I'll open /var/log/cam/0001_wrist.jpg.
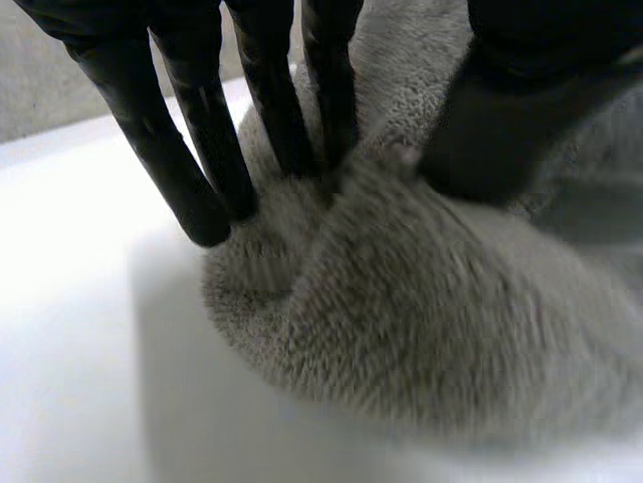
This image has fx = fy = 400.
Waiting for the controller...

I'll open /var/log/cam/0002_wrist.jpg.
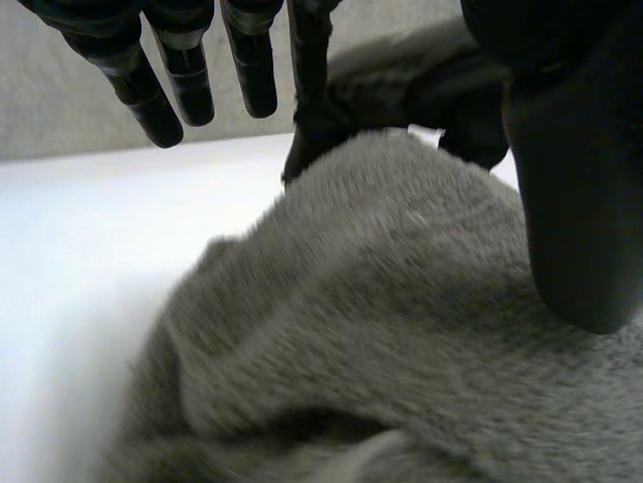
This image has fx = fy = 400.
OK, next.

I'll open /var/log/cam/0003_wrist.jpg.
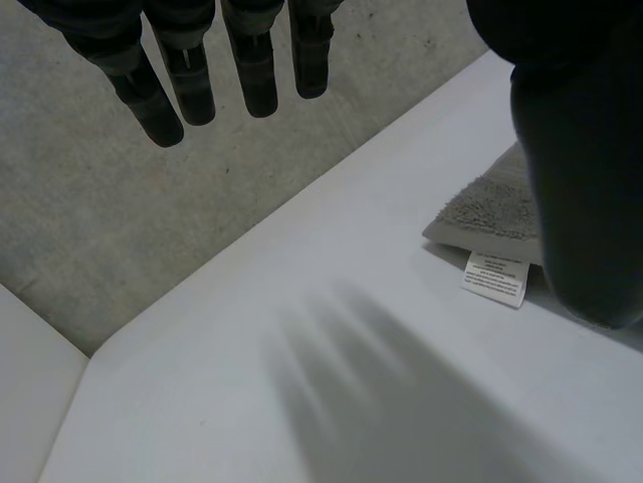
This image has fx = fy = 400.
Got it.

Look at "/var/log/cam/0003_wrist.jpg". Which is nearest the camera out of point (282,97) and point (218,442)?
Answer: point (218,442)
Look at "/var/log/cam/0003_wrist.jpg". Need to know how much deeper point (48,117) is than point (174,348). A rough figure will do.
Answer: 93 millimeters
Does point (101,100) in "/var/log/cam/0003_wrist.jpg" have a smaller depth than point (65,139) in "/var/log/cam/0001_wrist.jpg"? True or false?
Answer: false
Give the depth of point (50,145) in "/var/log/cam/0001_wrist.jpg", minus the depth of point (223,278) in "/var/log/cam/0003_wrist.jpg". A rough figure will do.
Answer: -106 millimeters
